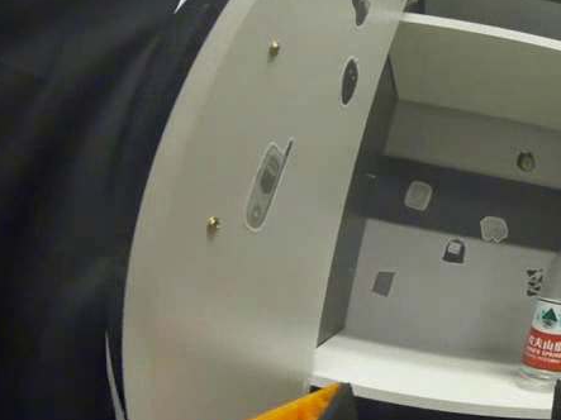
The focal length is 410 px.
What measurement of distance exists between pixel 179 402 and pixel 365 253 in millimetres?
531

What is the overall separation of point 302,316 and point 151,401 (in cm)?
19.2

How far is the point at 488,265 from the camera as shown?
0.581 metres

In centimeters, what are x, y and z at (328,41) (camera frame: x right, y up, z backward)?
(2.3, 12.0, -23.6)

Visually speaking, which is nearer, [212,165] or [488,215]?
[212,165]

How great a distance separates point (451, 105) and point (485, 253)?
0.292 m

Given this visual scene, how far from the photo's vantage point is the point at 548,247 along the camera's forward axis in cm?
54.6

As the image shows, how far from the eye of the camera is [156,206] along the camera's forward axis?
5.54 inches

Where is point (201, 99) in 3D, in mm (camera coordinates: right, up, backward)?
(-32, 44, -143)

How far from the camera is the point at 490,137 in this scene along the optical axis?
604 mm

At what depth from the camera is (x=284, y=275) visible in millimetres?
263

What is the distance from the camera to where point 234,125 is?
16.8 centimetres

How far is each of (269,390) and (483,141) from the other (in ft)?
1.856

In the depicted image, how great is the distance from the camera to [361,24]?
28.4 cm

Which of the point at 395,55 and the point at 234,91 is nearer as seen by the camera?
the point at 234,91

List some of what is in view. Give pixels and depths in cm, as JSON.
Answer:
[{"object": "cabinet", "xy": [536, 79], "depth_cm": 42.2}]

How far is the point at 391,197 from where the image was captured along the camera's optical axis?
64.9 cm

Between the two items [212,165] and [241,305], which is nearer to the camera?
[212,165]
